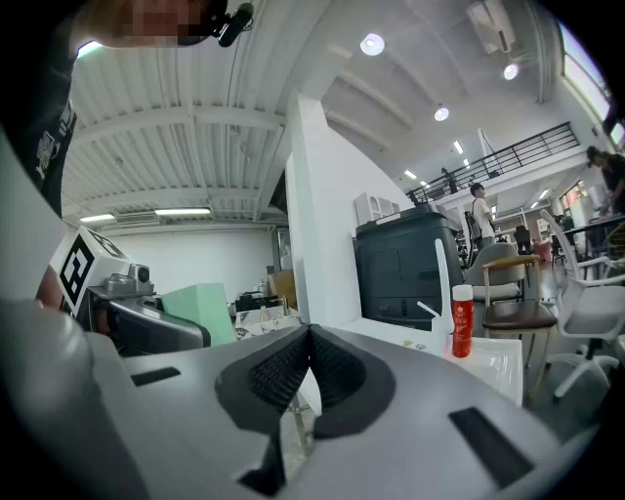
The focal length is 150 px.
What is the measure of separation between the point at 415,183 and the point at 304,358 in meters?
7.004

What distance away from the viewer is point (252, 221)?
381.0 centimetres

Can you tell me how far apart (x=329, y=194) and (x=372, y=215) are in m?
1.472

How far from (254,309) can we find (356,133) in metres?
5.143

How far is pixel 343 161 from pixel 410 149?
4.253 m

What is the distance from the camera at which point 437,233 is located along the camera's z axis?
563mm

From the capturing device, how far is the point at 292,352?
8.0 centimetres

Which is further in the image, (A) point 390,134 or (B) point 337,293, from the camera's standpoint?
(A) point 390,134

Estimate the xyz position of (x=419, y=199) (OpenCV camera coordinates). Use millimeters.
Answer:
(4235, -2065, 4942)

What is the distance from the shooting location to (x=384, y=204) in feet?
7.621

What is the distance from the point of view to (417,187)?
4942 mm

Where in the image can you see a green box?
[200, 311]

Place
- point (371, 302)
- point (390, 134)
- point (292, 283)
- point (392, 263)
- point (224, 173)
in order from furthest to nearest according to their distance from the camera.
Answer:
point (390, 134) → point (224, 173) → point (292, 283) → point (371, 302) → point (392, 263)

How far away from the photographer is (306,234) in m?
0.859

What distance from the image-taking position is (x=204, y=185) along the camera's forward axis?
2.213 meters

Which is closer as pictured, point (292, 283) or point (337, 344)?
point (337, 344)

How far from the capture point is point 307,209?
2.735 ft

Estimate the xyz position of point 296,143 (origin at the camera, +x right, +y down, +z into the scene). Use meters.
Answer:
(-0.119, -0.803, 0.945)
